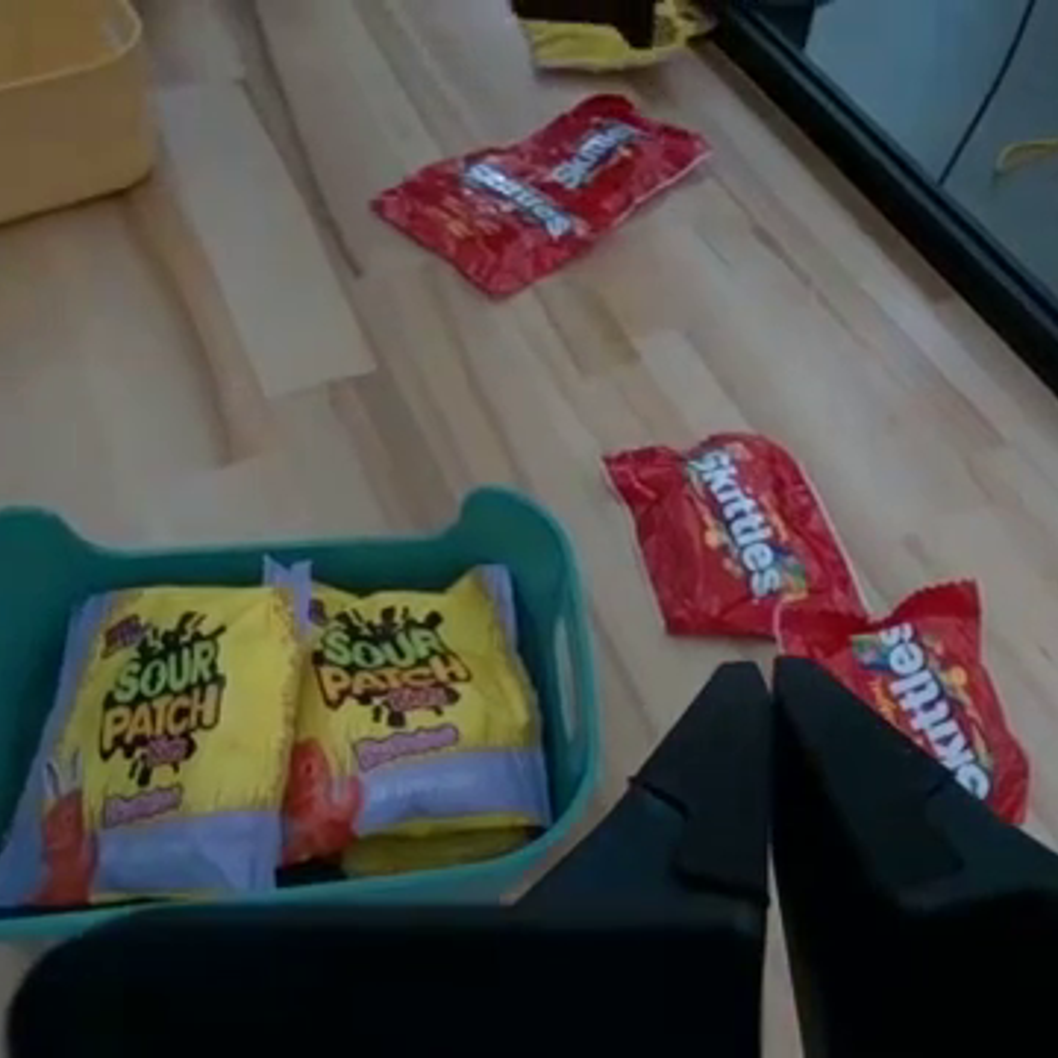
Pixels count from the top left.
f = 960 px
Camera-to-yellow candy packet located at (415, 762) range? 22.9 centimeters
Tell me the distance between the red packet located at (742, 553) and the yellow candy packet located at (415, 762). 13.1 centimeters
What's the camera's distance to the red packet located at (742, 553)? 31.5 centimeters
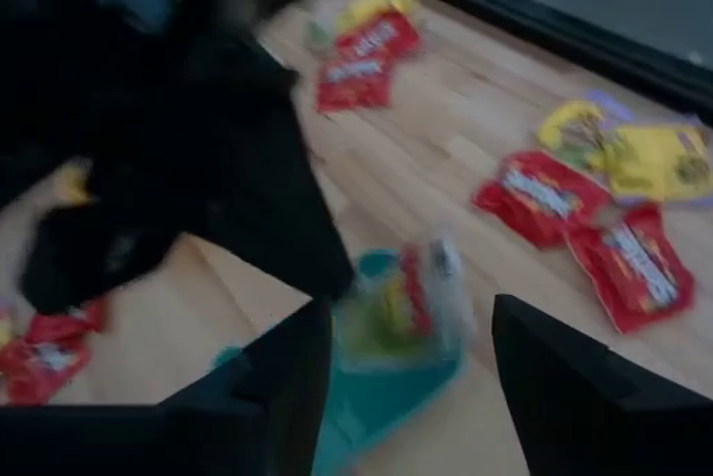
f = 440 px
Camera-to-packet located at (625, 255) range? 29.8 centimeters
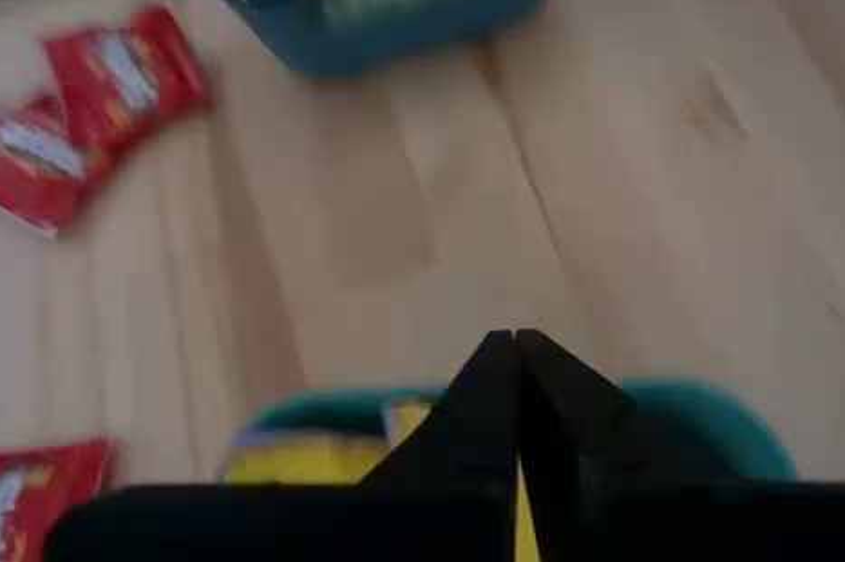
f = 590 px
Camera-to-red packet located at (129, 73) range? 29.8 centimeters
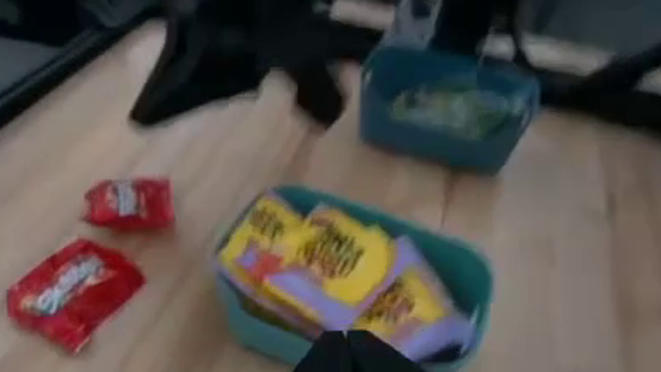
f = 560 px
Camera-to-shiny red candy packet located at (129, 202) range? 40.6 centimeters
